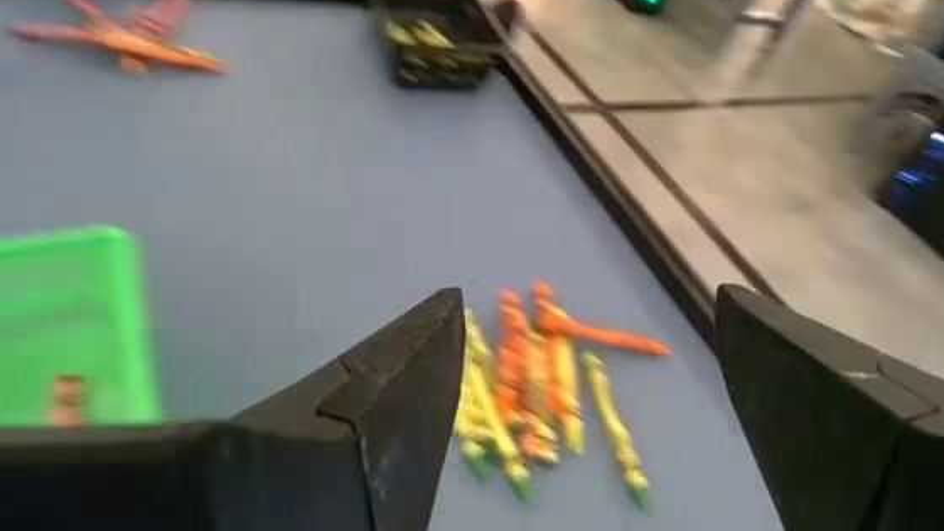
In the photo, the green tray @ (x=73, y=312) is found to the left of the gripper.
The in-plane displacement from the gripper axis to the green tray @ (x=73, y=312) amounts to 22.7 cm left and 7.2 cm down.
